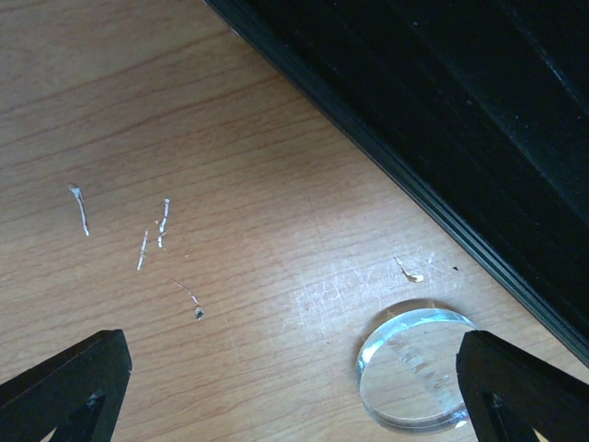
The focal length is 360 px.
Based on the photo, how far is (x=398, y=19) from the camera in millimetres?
114

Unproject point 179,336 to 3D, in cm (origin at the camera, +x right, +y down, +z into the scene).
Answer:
(-4.7, 4.7, 15.0)

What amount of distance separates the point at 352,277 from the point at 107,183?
0.100 m

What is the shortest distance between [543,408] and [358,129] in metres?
0.089

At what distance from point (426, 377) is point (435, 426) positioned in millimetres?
30

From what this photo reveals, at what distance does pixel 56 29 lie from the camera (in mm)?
113

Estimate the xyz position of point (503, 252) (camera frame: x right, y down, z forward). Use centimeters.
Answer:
(8.3, 1.2, 13.9)

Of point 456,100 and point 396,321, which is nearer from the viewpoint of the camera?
point 456,100

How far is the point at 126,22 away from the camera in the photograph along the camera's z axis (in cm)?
11.4

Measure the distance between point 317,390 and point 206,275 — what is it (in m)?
0.074

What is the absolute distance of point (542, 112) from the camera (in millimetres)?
126

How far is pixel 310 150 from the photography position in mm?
129

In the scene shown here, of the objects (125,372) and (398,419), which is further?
(398,419)

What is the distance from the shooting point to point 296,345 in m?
0.154

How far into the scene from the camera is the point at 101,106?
0.397 ft

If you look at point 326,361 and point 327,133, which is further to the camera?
point 326,361

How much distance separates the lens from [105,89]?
0.392 feet

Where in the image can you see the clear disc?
(414,369)
